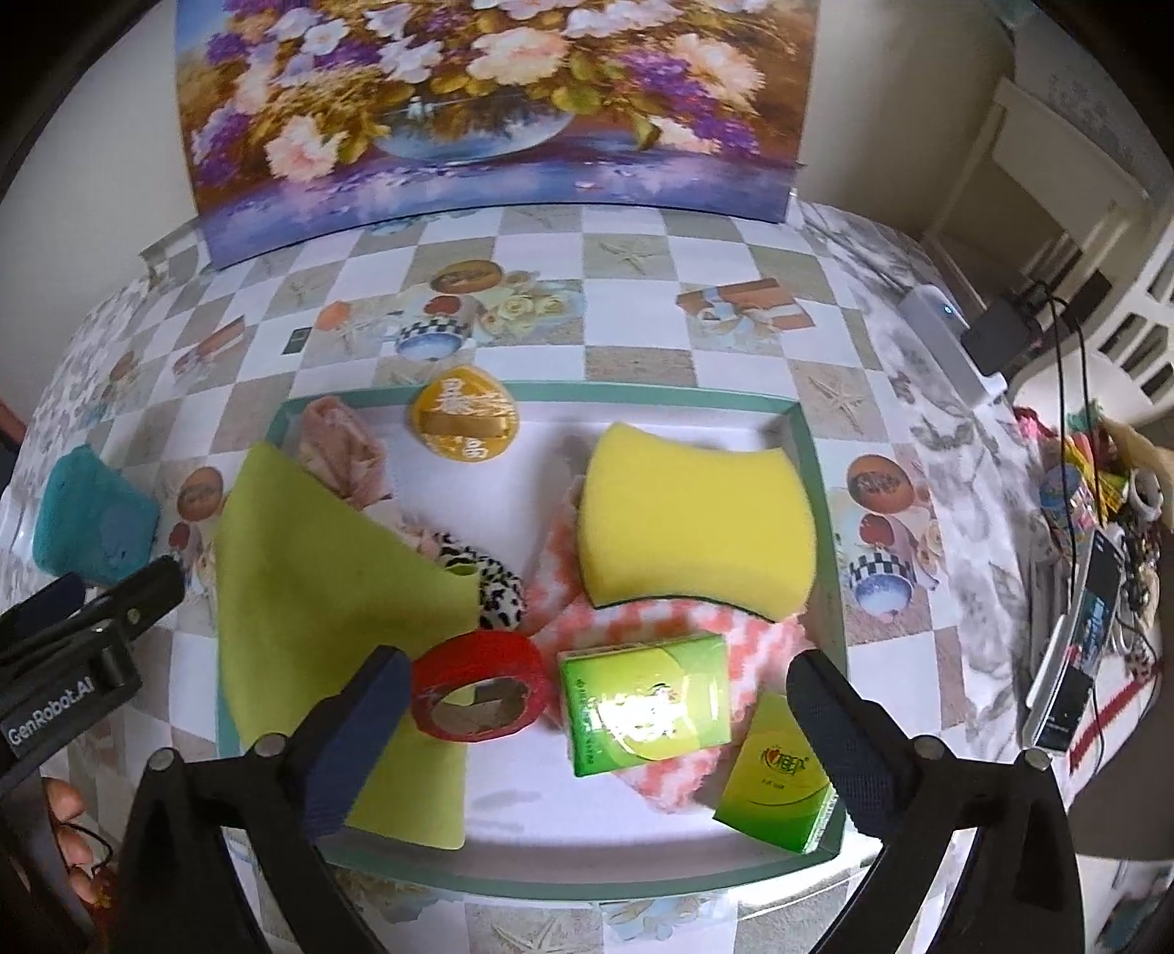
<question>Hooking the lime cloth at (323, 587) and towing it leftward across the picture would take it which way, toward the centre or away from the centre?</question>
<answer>away from the centre</answer>
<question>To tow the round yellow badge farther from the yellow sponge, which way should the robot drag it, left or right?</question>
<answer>left</answer>
